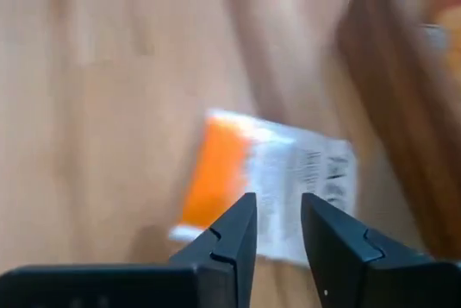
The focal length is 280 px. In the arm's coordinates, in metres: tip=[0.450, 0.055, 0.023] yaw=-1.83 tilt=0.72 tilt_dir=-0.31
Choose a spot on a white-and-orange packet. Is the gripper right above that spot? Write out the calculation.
White-and-orange packet: pixel (264, 194)
Spot straight below the gripper: (277, 214)
Gap right in the picture ≈ -0.007 m
Gap up in the picture ≈ 0.010 m
Picture right, in the arm's axes = (cos(yaw), sin(yaw)) = (cos(-1.83), sin(-1.83)) = (-0.256, -0.967)
Picture up, in the arm's axes = (-sin(yaw), cos(yaw)) = (0.967, -0.256)
Move = gap right × picture right + gap up × picture up = -0.007 × (-0.256, -0.967) + 0.010 × (0.967, -0.256) = (0.011, 0.004) m
Goal = tip + move = (0.450, 0.055) + (0.011, 0.004) = (0.461, 0.059) m
Distance to move = √(0.011² + 0.004²) = 0.012 m
Lined up (within 0.02 m)? 0.012 < 0.02, so yes
